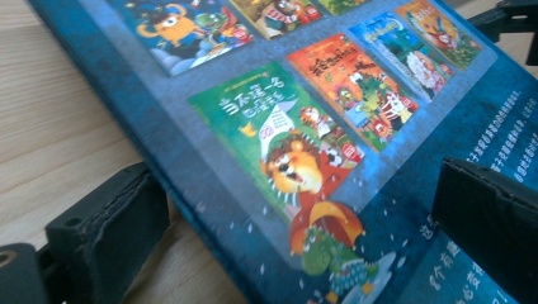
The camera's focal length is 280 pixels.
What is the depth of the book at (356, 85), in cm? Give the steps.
Physical size: about 4.7 cm
Edge pixels: (315, 43), (398, 129)
Size in pixels = sqrt((398 - 315)^2 + (129 - 43)^2) = 120 px
Distance = focal length * physical size / size in pixels = 280 * 4.7 / 120 = 11.0 cm
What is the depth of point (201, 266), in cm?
10.5
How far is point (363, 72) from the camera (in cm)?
11.4
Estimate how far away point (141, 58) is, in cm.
8.3
